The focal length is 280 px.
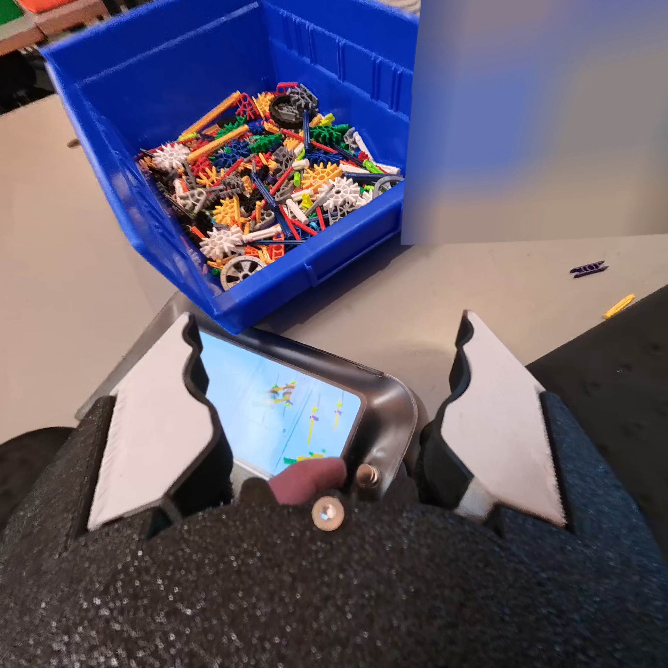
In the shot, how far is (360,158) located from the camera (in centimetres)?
26.3

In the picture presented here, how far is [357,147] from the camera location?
273 mm

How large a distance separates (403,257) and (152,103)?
30.5 centimetres

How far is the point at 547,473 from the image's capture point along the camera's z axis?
6.2 cm

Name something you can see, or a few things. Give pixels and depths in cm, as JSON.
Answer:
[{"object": "lit tablet screen", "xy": [281, 405], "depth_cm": 16.9}, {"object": "blue bin", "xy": [162, 83], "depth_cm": 28.2}]

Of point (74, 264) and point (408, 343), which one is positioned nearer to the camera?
point (408, 343)

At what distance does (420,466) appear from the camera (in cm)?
15.4

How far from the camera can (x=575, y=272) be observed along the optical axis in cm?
20.2

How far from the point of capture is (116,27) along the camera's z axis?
24.3 centimetres

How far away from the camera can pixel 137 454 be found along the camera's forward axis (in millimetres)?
65

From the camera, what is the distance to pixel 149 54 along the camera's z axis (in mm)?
264

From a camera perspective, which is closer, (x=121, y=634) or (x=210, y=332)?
(x=121, y=634)

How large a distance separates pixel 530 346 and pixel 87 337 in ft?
1.111

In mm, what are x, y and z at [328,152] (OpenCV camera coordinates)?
(-6, -180, 277)

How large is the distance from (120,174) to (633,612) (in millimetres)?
261

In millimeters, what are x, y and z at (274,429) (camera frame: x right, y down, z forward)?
(-34, 55, 162)

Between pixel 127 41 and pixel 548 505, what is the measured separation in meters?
0.423

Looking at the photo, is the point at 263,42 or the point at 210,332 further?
the point at 263,42
